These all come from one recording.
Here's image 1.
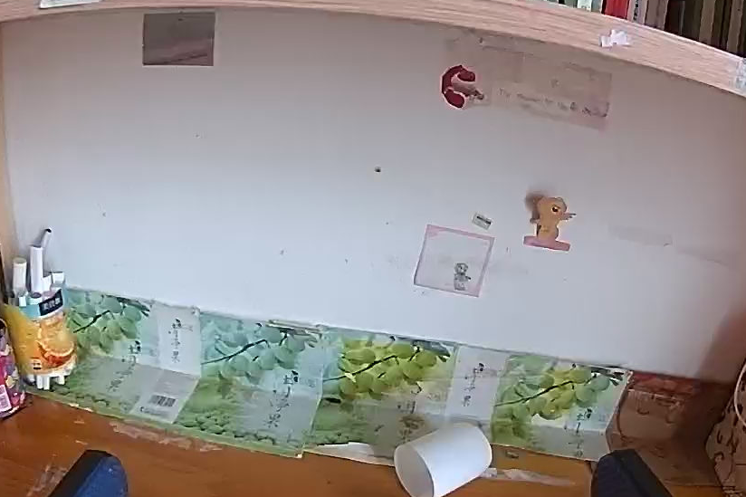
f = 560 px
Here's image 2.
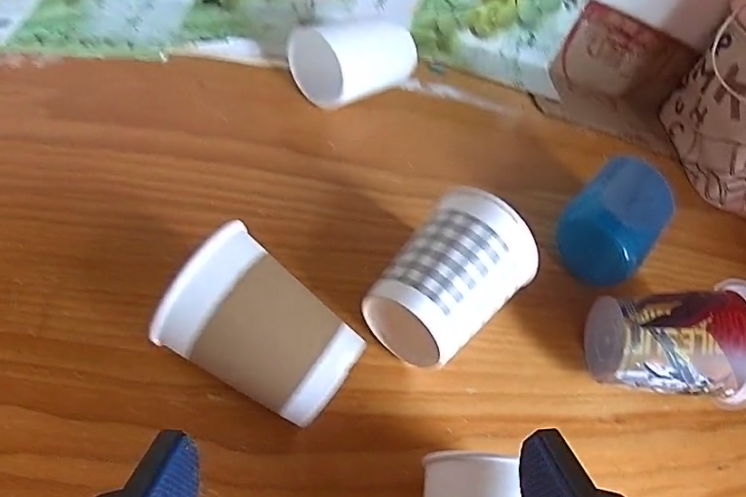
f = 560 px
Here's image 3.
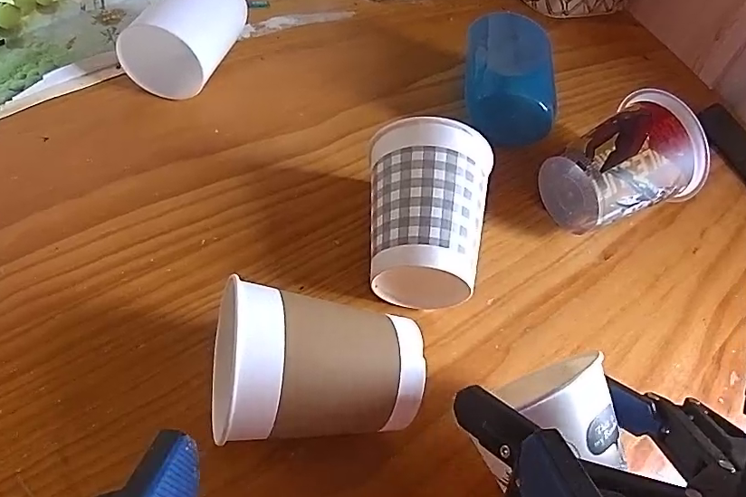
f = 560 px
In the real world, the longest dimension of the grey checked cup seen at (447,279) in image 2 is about 10.4 centimeters.
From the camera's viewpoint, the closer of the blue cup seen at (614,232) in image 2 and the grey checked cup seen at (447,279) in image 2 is the grey checked cup.
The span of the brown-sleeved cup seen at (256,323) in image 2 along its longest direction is 8.6 centimeters.
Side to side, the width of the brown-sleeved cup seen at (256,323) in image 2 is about 5.8 centimeters.
